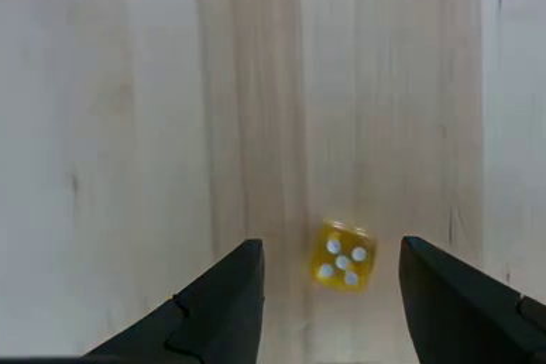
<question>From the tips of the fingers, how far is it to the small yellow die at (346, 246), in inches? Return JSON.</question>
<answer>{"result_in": 0.3}</answer>
